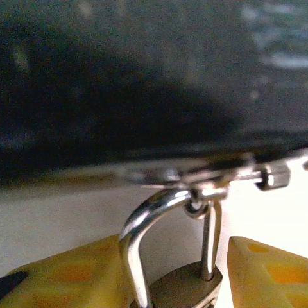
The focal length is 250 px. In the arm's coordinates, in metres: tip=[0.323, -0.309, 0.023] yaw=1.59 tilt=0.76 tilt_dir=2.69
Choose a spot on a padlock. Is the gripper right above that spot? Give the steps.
Padlock: pixel (185, 287)
Where the gripper would land: (171, 245)
Offset right in the picture ≈ 0.002 m
Offset up in the picture ≈ -0.013 m
Picture right, in the arm's axes = (cos(yaw), sin(yaw)) = (cos(1.59), sin(1.59)) = (-0.019, 1.000)
Picture up, in the arm's axes = (-sin(yaw), cos(yaw)) = (-1.000, -0.019)
Move = offset right × picture right + offset up × picture up = 0.002 × (-0.019, 1.000) + (-0.013) × (-1.000, -0.019) = (0.013, 0.002) m
New position = tip + move = (0.323, -0.309) + (0.013, 0.002) = (0.336, -0.307) m
Distance to move = √(0.013² + 0.002²) = 0.013 m
Lined up (within 0.02 m)? 0.013 < 0.02, so yes
